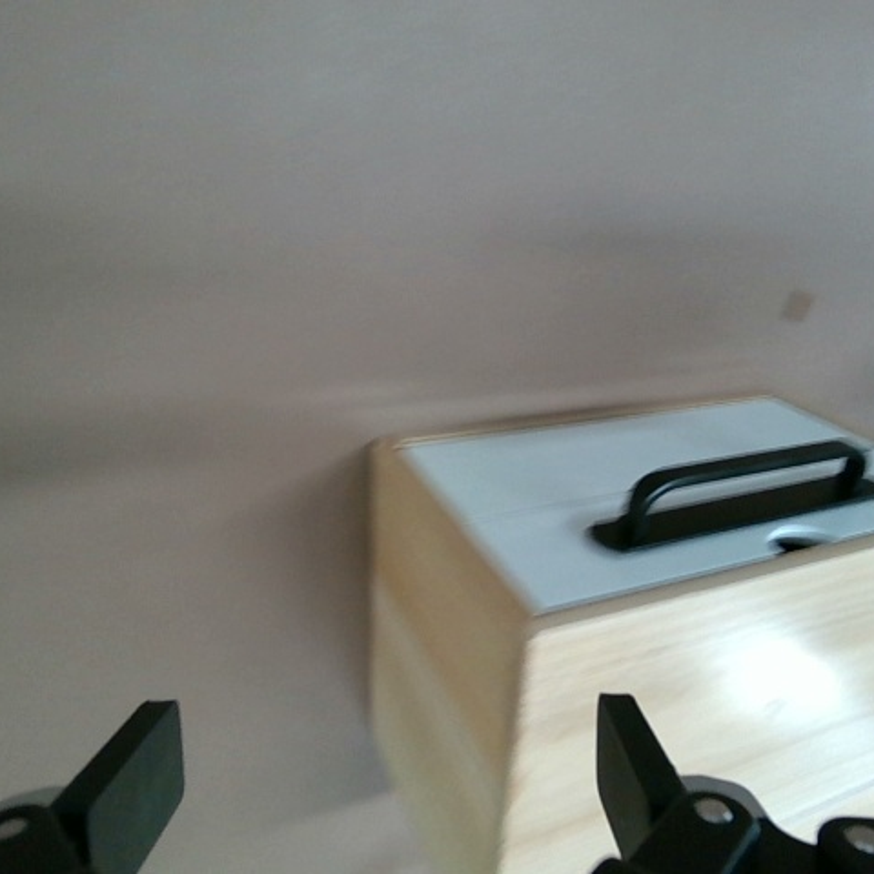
The gripper is lined up with the handle once it moves 17.8 cm to the right and 1.4 cm up.
The handle sits 38.5 cm from the camera.
